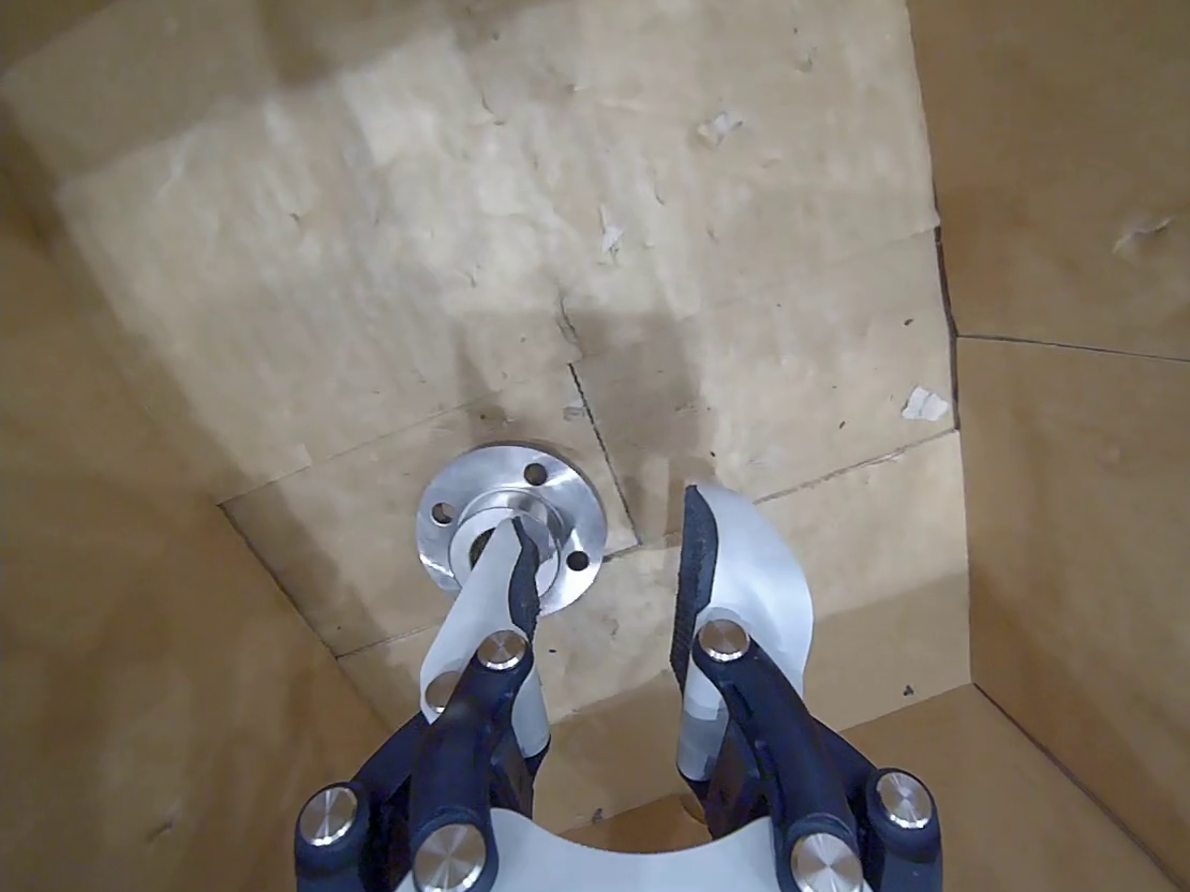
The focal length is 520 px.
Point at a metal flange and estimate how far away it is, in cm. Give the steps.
Location: (493, 484)
Opposite edges: (420, 503), (603, 545)
Size in the image = sqrt((603 - 420)**2 + (545 - 503)**2) = 188 px
Actual size ~ 5.4 cm
Depth = focal length * actual size / size in the image = 520 * 5.4 / 188 = 14.9 cm
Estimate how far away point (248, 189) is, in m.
0.117
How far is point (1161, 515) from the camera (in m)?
0.102
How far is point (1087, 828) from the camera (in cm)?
15.0
